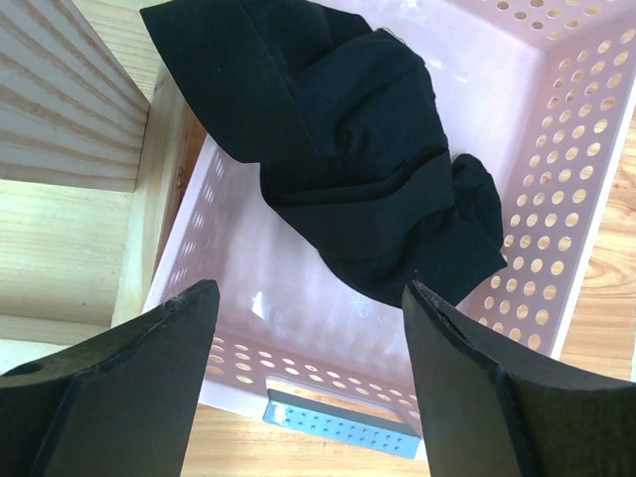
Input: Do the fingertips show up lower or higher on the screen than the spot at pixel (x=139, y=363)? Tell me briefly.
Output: In the image, the fingertips appear higher than the spot at pixel (x=139, y=363).
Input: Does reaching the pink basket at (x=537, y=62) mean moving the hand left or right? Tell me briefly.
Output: My answer: right.
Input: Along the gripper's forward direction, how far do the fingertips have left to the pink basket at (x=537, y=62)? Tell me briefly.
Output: 225 millimetres more.
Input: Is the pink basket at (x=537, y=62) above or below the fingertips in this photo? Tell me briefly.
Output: The pink basket at (x=537, y=62) appears above the fingertips in the photo.
